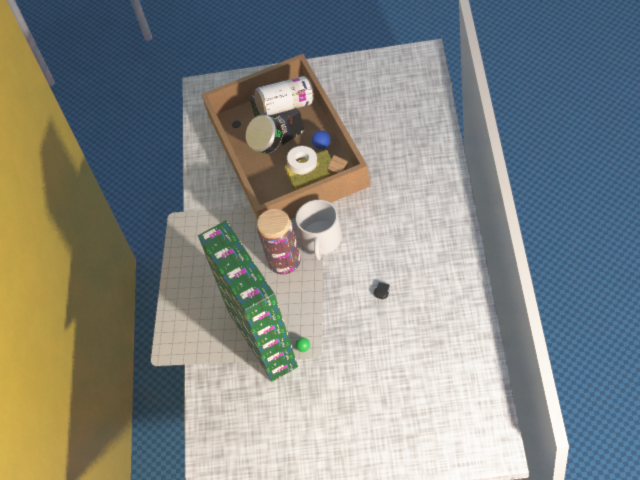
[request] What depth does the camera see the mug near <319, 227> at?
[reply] From the viewpoint of this photo, the mug near <319, 227> is 7.7 ft away.
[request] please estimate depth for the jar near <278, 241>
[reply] The depth of the jar near <278, 241> is 7.2 ft.
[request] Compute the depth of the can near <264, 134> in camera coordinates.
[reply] The scene depth at the can near <264, 134> is 7.9 ft.
